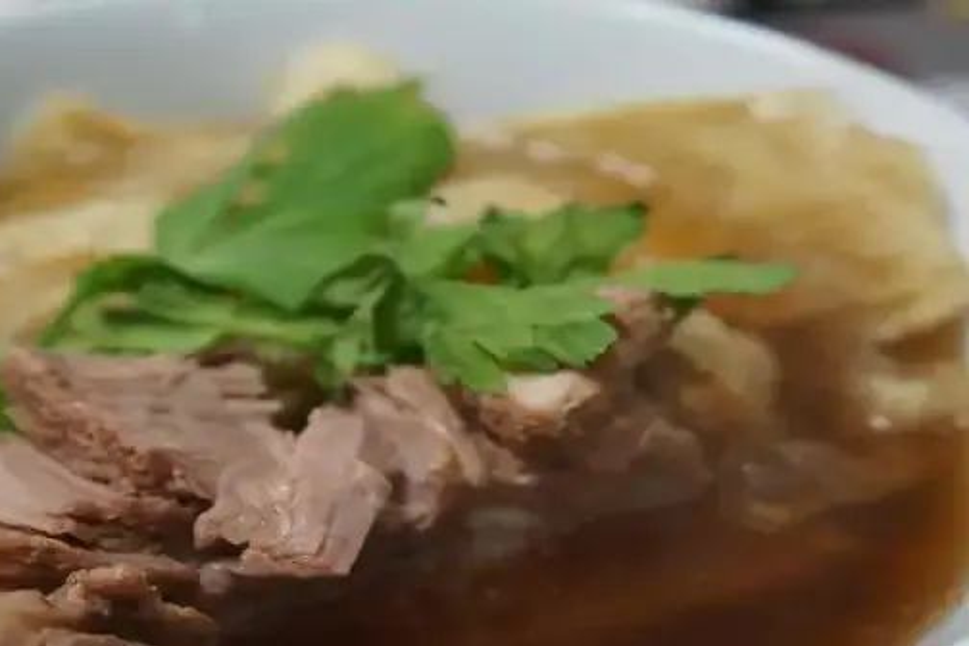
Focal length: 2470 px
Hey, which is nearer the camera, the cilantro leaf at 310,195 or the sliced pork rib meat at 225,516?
That would be the sliced pork rib meat.
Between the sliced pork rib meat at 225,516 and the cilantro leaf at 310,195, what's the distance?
Approximately 0.066 metres.
